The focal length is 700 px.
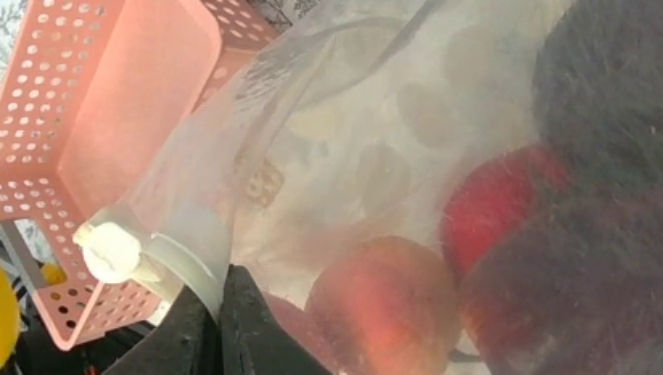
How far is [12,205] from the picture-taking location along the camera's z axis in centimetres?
58.7

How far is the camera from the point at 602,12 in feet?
0.807

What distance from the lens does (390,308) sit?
16.5cm

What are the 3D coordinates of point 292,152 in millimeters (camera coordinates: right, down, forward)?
(-10, -9, 171)

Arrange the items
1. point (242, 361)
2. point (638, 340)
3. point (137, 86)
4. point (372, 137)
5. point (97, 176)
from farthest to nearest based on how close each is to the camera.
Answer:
point (97, 176) → point (137, 86) → point (638, 340) → point (372, 137) → point (242, 361)

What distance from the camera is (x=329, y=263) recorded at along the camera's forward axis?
163mm

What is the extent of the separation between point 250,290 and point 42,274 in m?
0.495

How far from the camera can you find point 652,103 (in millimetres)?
249

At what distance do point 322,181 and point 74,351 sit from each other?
0.515m

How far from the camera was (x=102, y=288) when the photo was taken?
1.571ft

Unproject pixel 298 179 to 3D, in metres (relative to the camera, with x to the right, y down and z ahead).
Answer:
(-0.009, -0.002, 0.169)

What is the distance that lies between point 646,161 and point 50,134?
1.706ft

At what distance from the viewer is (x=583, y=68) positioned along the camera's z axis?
237 mm

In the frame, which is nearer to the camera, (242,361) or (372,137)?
(242,361)

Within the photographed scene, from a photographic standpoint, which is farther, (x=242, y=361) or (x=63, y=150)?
(x=63, y=150)

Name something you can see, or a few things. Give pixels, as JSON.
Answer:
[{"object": "zip-top bag", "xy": [406, 4]}]

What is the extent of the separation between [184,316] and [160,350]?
0.050ft

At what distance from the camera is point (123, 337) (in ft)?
1.938
